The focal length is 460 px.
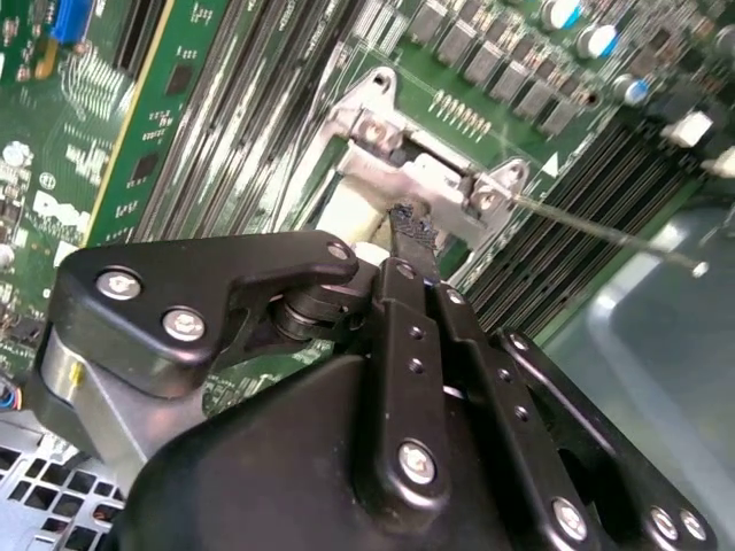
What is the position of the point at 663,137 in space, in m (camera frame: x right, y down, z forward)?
(0.093, -0.043, 0.141)

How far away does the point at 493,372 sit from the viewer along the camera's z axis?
93 mm

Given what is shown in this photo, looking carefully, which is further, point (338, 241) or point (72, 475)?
point (72, 475)

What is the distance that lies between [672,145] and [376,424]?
0.136 meters

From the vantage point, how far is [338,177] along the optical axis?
15.5 cm

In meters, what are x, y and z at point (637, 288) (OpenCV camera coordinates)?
(0.106, 0.006, 0.176)

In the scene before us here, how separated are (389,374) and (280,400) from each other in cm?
1.8

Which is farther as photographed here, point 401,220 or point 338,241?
point 401,220

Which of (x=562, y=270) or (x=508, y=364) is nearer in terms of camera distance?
(x=508, y=364)

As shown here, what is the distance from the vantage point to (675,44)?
139 millimetres

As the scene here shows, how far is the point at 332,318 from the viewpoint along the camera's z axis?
4.40 inches

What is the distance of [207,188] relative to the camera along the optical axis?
15.7 centimetres

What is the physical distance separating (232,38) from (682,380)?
175 mm

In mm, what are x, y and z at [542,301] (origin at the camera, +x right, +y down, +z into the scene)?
(72, 11, 185)

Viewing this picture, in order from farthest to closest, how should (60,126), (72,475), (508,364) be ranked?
(72,475), (60,126), (508,364)

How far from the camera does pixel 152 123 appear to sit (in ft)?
0.416

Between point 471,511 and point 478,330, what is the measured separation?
53 millimetres

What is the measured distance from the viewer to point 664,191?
0.160 meters

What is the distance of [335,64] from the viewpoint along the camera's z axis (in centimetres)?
14.0

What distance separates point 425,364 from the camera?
0.276ft

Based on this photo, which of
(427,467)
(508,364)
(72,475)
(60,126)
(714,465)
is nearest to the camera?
(427,467)

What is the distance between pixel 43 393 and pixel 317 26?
0.117 metres

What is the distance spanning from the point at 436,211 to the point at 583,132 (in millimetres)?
56
